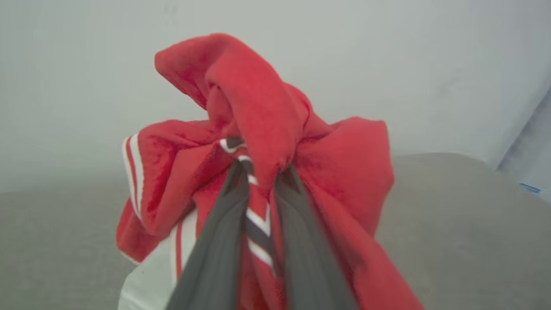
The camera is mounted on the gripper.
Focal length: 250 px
Of point (497, 260) and point (478, 307), the lower depth value goes to point (478, 307).
Measured point to point, point (110, 278) and point (478, 307) are sixteen inches apart.
The z-distance from the camera to point (53, 181) is twenty-one inches.
In camera coordinates, point (540, 22) has a depth of twenty-four inches.
For point (390, 103) versus point (22, 21), closer to the camera is point (22, 21).
